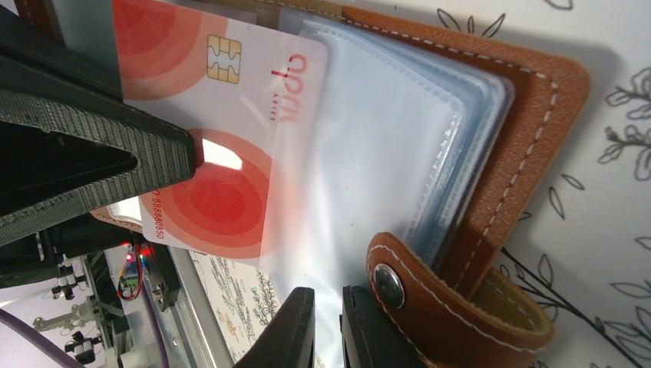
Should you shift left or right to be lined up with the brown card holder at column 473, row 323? right
